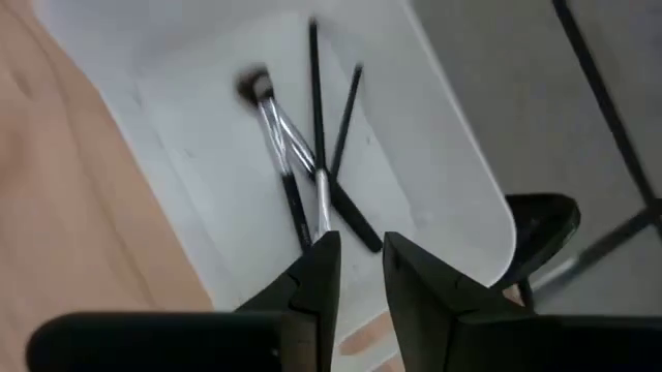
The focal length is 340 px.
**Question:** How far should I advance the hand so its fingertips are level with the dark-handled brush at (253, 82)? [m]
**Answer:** 0.108 m

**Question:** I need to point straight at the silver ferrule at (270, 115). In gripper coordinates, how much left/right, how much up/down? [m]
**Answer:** left 0.046 m, up 0.026 m

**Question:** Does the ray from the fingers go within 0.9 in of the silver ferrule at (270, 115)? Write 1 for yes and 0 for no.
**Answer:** 0

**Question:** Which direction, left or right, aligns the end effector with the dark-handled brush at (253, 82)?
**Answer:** left

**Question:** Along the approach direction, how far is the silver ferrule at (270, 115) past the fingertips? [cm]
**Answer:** 10.2 cm

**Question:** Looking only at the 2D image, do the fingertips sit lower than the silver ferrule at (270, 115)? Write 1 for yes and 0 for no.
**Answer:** 1

